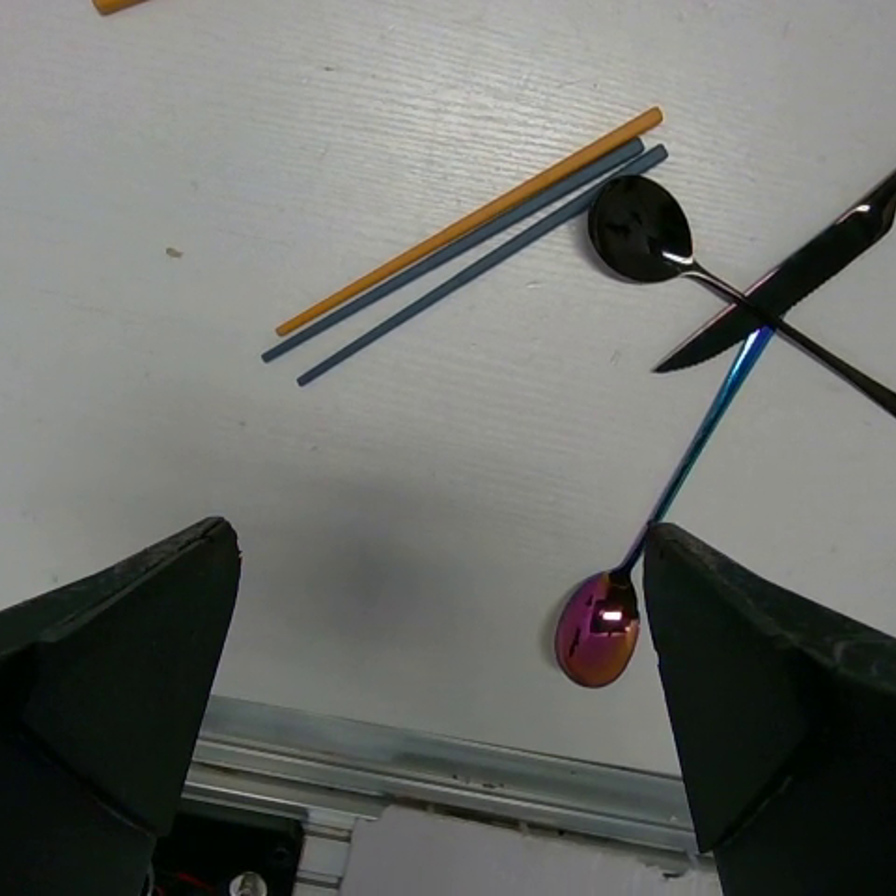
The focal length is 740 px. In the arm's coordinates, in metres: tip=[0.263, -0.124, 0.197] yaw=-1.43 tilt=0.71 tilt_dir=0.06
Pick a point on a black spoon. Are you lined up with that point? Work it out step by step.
Black spoon: pixel (644, 228)
Where the gripper would land if it went straight down: (427, 418)
Gap right in the image ≈ 0.090 m
Gap up in the image ≈ 0.082 m
Image right, in the arm's axes = (cos(yaw), sin(yaw)) = (cos(-1.43), sin(-1.43)) = (0.140, -0.990)
Image up, in the arm's axes = (-sin(yaw), cos(yaw)) = (0.990, 0.140)
Move = gap right × image right + gap up × image up = 0.090 × (0.140, -0.990) + 0.082 × (0.990, 0.140) = (0.094, -0.078) m
Target = tip + move = (0.263, -0.124) + (0.094, -0.078) = (0.357, -0.202) m
Distance to move = √(0.094² + (-0.078)²) = 0.122 m
Lined up (within 0.02 m)? 0.122 ≥ 0.02, so no
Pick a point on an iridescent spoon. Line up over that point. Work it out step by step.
Iridescent spoon: pixel (600, 626)
Where the gripper would land if it went straight down: (427, 418)
Gap right in the image ≈ 0.077 m
Gap up in the image ≈ -0.093 m
Image right, in the arm's axes = (cos(yaw), sin(yaw)) = (cos(-1.43), sin(-1.43)) = (0.140, -0.990)
Image up, in the arm's axes = (-sin(yaw), cos(yaw)) = (0.990, 0.140)
Move = gap right × image right + gap up × image up = 0.077 × (0.140, -0.990) + (-0.093) × (0.990, 0.140) = (-0.081, -0.089) m
Target = tip + move = (0.263, -0.124) + (-0.081, -0.089) = (0.182, -0.213) m
Distance to move = √((-0.081)² + (-0.089)²) = 0.120 m
Already lined up (within 0.02 m)? 0.120 ≥ 0.02, so no
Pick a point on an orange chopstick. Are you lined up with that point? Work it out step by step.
Orange chopstick: pixel (469, 224)
Where the gripper would land if it went straight down: (427, 418)
Gap right in the image ≈ 0.018 m
Gap up in the image ≈ 0.084 m
Image right, in the arm's axes = (cos(yaw), sin(yaw)) = (cos(-1.43), sin(-1.43)) = (0.140, -0.990)
Image up, in the arm's axes = (-sin(yaw), cos(yaw)) = (0.990, 0.140)
Move = gap right × image right + gap up × image up = 0.018 × (0.140, -0.990) + 0.084 × (0.990, 0.140) = (0.086, -0.006) m
Target = tip + move = (0.263, -0.124) + (0.086, -0.006) = (0.349, -0.130) m
Distance to move = √(0.086² + (-0.006)²) = 0.086 m
Lined up (within 0.02 m)? 0.086 ≥ 0.02, so no
